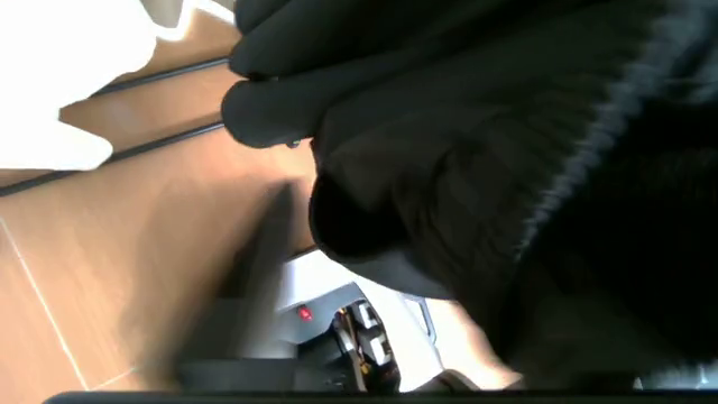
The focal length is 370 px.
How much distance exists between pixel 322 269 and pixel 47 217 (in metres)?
0.650

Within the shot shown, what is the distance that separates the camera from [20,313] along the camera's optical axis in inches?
32.50

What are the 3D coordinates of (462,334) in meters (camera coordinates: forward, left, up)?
(1.186, -0.354, -0.430)

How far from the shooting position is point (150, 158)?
0.930 metres

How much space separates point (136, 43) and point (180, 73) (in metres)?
0.385

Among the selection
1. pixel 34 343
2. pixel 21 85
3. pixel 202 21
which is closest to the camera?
pixel 21 85

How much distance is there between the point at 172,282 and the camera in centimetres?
93.7

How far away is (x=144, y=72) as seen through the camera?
927 mm

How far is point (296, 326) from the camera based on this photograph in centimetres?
80.3

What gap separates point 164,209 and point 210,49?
44.2 centimetres

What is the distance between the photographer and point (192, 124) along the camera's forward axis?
0.965 metres

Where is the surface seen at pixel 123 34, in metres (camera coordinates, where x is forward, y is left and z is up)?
(0.545, 0.340, 0.250)

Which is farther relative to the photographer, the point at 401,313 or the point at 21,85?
the point at 401,313

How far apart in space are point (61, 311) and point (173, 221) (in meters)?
0.313

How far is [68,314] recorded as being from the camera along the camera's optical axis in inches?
33.77

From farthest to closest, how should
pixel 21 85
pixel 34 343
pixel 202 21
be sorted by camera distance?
pixel 202 21
pixel 34 343
pixel 21 85

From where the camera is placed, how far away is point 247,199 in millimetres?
1010

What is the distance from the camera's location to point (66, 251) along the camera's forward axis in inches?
33.87

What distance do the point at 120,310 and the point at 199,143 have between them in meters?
0.456

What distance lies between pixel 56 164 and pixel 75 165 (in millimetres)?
48

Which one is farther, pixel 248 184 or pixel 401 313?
pixel 248 184

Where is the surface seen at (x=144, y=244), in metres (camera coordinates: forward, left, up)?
(0.918, 0.522, -0.105)
